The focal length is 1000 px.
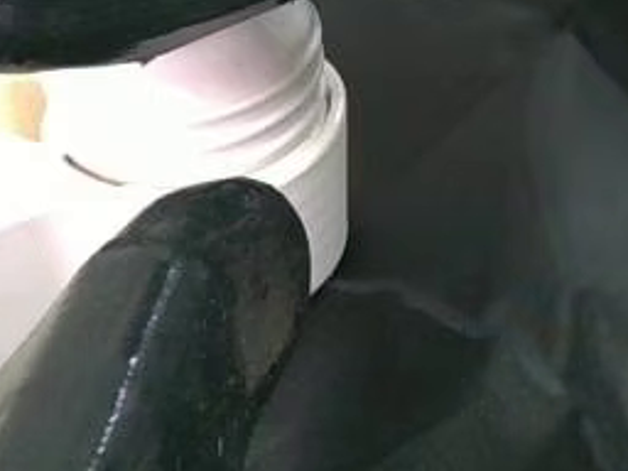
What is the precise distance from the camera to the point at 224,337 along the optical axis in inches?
3.09

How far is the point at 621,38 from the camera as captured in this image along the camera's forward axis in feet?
0.854

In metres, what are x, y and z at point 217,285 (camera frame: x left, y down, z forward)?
(0.007, 0.004, 0.079)

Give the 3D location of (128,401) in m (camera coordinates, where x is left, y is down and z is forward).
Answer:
(0.011, 0.010, 0.066)

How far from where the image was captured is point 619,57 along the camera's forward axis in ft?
0.835

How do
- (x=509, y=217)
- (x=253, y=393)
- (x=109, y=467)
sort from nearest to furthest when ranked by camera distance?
(x=109, y=467)
(x=253, y=393)
(x=509, y=217)

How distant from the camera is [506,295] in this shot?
7.91 inches

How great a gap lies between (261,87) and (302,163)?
1.7 centimetres

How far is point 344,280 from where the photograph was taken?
20.7cm

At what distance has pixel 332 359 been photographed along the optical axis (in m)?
0.192

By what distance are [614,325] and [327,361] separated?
0.189 feet

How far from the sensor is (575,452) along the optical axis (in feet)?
0.572

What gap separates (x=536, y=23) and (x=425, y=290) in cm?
10.2

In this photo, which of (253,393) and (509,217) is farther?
(509,217)

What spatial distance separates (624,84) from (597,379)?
0.094m

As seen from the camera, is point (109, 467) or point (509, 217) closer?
point (109, 467)

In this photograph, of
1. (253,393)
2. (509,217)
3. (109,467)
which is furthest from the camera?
(509,217)

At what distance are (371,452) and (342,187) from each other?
0.053 m

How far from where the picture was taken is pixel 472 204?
22.1 cm

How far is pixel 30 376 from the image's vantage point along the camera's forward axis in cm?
6.9

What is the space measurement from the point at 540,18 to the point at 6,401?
0.229 m

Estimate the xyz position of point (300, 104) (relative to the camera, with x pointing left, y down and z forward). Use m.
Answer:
(0.002, -0.024, 0.182)
